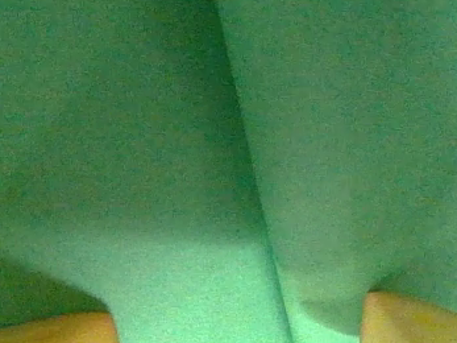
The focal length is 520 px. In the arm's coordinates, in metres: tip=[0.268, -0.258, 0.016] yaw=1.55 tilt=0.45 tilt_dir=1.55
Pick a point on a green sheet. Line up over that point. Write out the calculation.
Green sheet: at (379, 147)
Going straight down, the gripper lands at: (215, 301)
Error right in the picture ≈ 0.031 m
Error up in the picture ≈ 0.028 m
Picture right, in the arm's axes = (cos(yaw), sin(yaw)) = (cos(1.55), sin(1.55)) = (0.021, 1.000)
Picture up, in the arm's axes = (-sin(yaw), cos(yaw)) = (-1.000, 0.021)
Move = error right × picture right + error up × picture up = 0.031 × (0.021, 1.000) + 0.028 × (-1.000, 0.021) = (-0.027, 0.032) m
Target = tip + move = (0.268, -0.258) + (-0.027, 0.032) = (0.241, -0.226) m
Distance to move = √((-0.027)² + 0.032²) = 0.042 m
Lined up already (within 0.02 m)? 0.042 ≥ 0.02, so no
